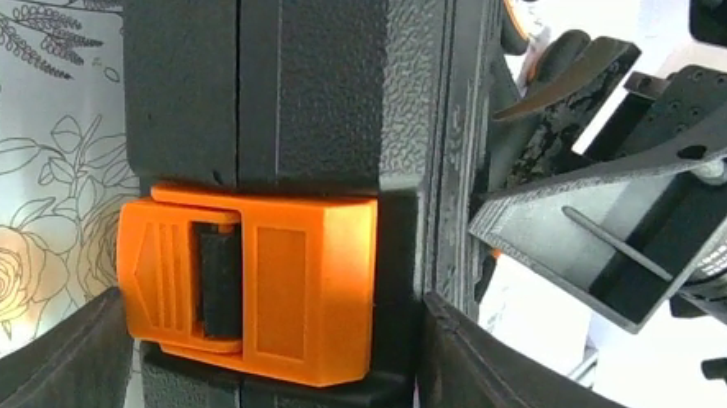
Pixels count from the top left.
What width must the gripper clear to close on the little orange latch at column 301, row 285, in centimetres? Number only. 3.7
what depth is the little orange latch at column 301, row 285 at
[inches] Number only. 4.9
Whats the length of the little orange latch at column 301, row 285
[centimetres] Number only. 5.5
